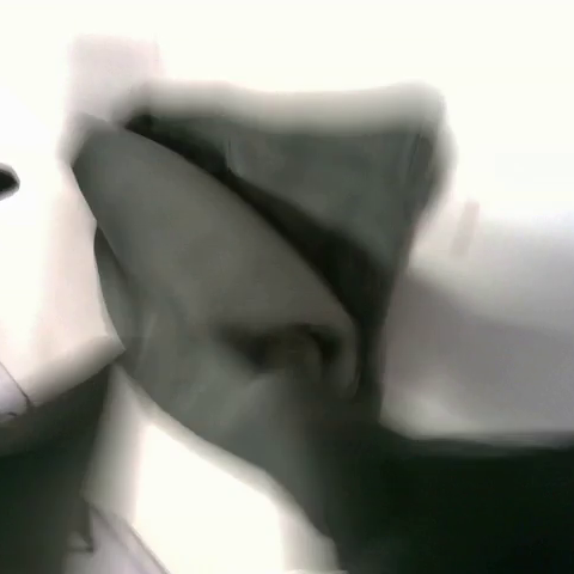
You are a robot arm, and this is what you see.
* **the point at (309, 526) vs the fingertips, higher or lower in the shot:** lower
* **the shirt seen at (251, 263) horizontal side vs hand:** right
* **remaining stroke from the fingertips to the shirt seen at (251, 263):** 6.7cm
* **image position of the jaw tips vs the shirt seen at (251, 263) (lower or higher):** lower
